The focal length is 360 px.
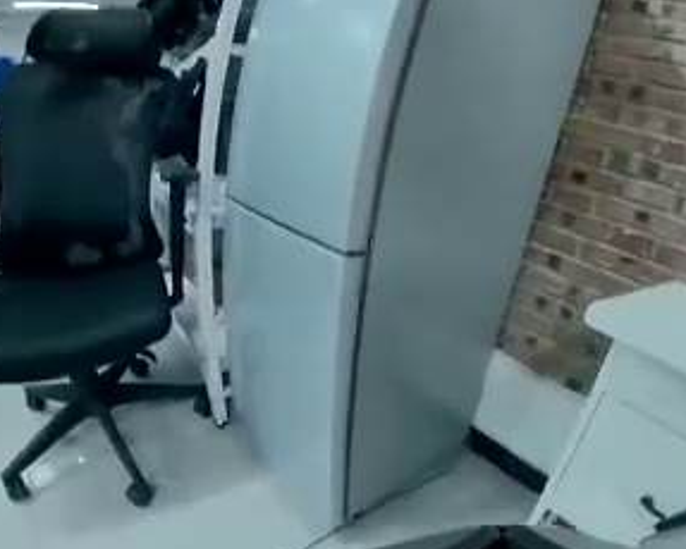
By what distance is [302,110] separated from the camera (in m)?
0.615

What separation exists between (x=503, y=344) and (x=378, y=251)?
2.030 feet

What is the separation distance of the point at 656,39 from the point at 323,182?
2.709 feet

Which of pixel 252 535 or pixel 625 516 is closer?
pixel 625 516

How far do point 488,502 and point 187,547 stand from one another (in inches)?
31.22

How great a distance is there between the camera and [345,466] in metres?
0.709

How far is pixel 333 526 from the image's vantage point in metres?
0.758

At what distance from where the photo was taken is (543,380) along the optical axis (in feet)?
2.796

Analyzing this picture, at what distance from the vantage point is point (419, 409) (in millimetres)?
806

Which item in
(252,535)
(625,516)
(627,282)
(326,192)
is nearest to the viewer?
(625,516)

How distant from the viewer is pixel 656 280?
0.609 m

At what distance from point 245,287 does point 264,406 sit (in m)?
0.292

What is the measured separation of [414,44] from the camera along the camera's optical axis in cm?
47.4

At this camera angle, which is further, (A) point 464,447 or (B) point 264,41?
(A) point 464,447

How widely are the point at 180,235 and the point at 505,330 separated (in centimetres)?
90.8

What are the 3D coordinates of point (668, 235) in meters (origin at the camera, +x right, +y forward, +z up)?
(0.693, 0.585, 0.122)

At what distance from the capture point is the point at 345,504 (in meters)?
0.760

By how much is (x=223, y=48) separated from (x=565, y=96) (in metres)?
0.772

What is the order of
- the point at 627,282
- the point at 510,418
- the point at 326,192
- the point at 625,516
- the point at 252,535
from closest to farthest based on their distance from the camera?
the point at 625,516 → the point at 326,192 → the point at 627,282 → the point at 252,535 → the point at 510,418

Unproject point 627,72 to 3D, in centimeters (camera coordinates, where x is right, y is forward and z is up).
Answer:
(61.2, 64.2, 52.6)

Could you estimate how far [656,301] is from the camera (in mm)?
332

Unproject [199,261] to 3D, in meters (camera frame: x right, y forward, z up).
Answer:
(-0.365, 0.977, 0.038)
